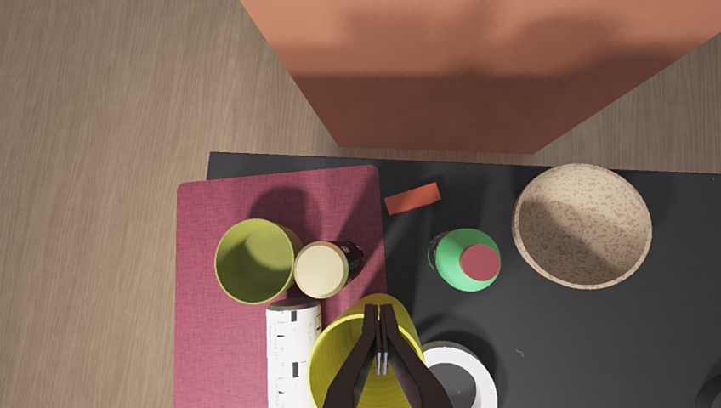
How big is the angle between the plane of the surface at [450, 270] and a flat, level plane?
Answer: 61°
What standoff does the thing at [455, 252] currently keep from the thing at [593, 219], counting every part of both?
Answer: 3.5 cm
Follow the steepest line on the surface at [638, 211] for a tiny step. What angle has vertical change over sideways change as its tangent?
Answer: 84°
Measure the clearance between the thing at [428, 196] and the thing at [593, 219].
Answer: 8.4 cm
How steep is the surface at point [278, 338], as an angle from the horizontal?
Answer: 15°
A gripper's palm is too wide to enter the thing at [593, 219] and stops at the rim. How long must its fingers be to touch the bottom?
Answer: 5.4 cm
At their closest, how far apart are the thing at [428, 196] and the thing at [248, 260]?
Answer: 12.6 cm
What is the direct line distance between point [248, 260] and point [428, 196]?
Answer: 26.4 cm
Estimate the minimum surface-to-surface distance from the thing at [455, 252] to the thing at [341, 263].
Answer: 8.4 cm
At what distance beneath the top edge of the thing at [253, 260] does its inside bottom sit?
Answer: 5.1 cm
